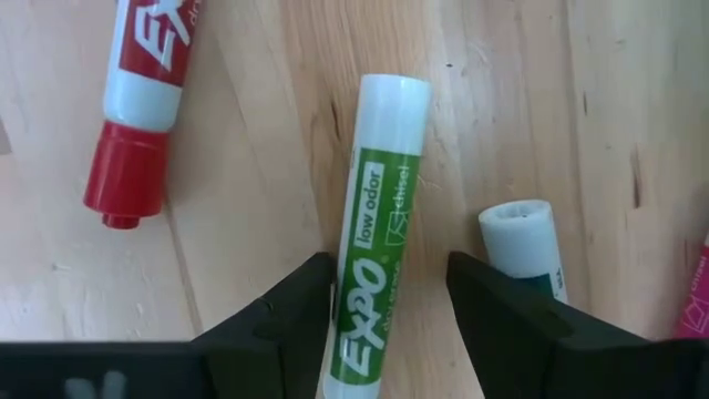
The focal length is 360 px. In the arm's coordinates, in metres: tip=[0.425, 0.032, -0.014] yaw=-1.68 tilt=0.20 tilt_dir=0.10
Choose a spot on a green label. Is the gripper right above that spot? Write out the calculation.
Green label: pixel (388, 170)
Where the gripper would land: (390, 262)
Error right in the picture ≈ -0.002 m
Error up in the picture ≈ 0.030 m
Picture right, in the arm's axes = (cos(yaw), sin(yaw)) = (cos(-1.68), sin(-1.68)) = (-0.109, -0.994)
Picture up, in the arm's axes = (-sin(yaw), cos(yaw)) = (0.994, -0.109)
Move = error right × picture right + error up × picture up = -0.002 × (-0.109, -0.994) + 0.030 × (0.994, -0.109) = (0.030, -0.001) m
Target = tip + move = (0.425, 0.032) + (0.030, -0.001) = (0.455, 0.031) m
Distance to move = √(0.030² + (-0.001)²) = 0.030 m
Lined up (within 0.02 m)? 0.030 ≥ 0.02, so no
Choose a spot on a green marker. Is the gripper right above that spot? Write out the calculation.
Green marker: pixel (394, 95)
Where the gripper would land: (390, 262)
Error right in the picture ≈ -0.001 m
Error up in the picture ≈ 0.046 m
Picture right, in the arm's axes = (cos(yaw), sin(yaw)) = (cos(-1.68), sin(-1.68)) = (-0.109, -0.994)
Picture up, in the arm's axes = (-sin(yaw), cos(yaw)) = (0.994, -0.109)
Move = error right × picture right + error up × picture up = -0.001 × (-0.109, -0.994) + 0.046 × (0.994, -0.109) = (0.046, -0.004) m
Target = tip + move = (0.425, 0.032) + (0.046, -0.004) = (0.471, 0.028) m
Distance to move = √(0.046² + (-0.004)²) = 0.046 m
Lined up (within 0.02 m)? 0.046 ≥ 0.02, so no
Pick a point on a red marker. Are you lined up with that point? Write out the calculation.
Red marker: pixel (153, 33)
Where the gripper would land: (390, 262)
Error right in the picture ≈ -0.057 m
Error up in the picture ≈ 0.060 m
Picture right, in the arm's axes = (cos(yaw), sin(yaw)) = (cos(-1.68), sin(-1.68)) = (-0.109, -0.994)
Picture up, in the arm's axes = (-sin(yaw), cos(yaw)) = (0.994, -0.109)
Move = error right × picture right + error up × picture up = -0.057 × (-0.109, -0.994) + 0.060 × (0.994, -0.109) = (0.066, 0.050) m
Target = tip + move = (0.425, 0.032) + (0.066, 0.050) = (0.491, 0.082) m
Distance to move = √(0.066² + 0.050²) = 0.083 m
Lined up (within 0.02 m)? 0.083 ≥ 0.02, so no
